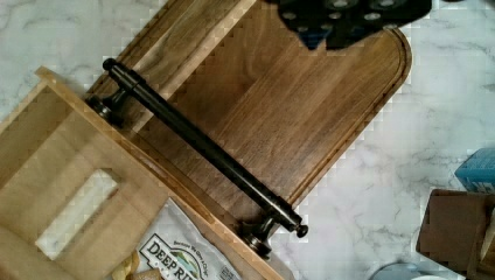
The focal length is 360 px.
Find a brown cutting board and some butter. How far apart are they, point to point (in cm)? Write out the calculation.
Brown cutting board: at (274, 110), depth ≈ 47.7 cm
Butter: at (76, 212), depth ≈ 42.8 cm
Difference across the image ≈ 26.9 cm
Depth difference = 47.7 - 42.8 = 4.9 cm
Total distance = sqrt(difference across the image^2 + depth difference^2) = sqrt(26.9^2 + 4.9^2) = 27.3 cm
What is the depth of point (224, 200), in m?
0.47
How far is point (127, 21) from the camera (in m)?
0.52
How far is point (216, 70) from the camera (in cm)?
49.0
